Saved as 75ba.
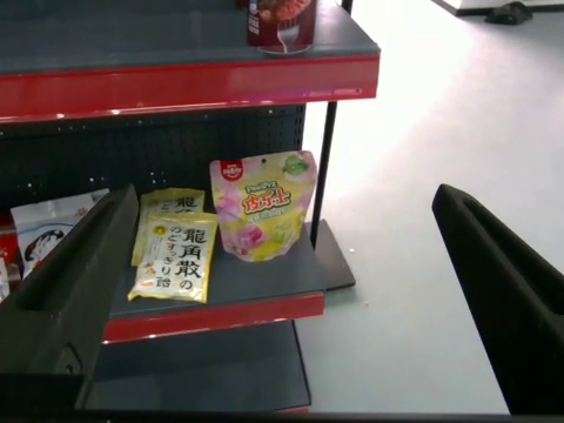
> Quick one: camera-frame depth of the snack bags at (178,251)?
2.3 ft
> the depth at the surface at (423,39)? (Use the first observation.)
9.3 ft
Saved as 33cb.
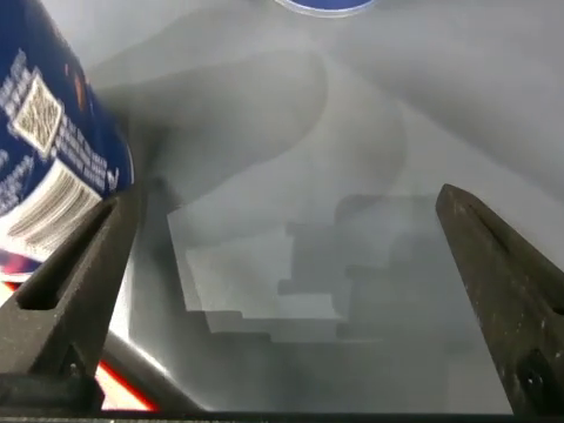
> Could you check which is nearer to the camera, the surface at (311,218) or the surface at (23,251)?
the surface at (23,251)
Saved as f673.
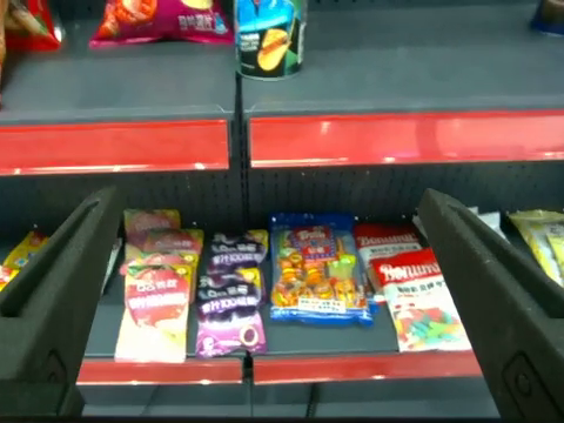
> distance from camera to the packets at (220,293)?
2.1 ft
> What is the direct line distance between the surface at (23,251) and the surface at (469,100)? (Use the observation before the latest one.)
0.6 ft
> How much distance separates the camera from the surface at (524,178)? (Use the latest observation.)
2.6 ft
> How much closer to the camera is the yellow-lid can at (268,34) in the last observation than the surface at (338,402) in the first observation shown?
2.3 ft
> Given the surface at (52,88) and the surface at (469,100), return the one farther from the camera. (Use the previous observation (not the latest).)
the surface at (469,100)
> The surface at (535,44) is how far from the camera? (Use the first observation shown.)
9.4 ft
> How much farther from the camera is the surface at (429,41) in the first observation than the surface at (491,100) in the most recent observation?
8.2 ft
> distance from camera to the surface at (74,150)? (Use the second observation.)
0.3 ft
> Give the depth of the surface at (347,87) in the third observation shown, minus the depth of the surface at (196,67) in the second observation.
0.7 ft
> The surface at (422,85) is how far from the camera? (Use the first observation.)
7.7 ft
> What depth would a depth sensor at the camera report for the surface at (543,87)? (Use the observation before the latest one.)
0.6 ft
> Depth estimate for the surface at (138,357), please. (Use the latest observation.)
1.9 ft
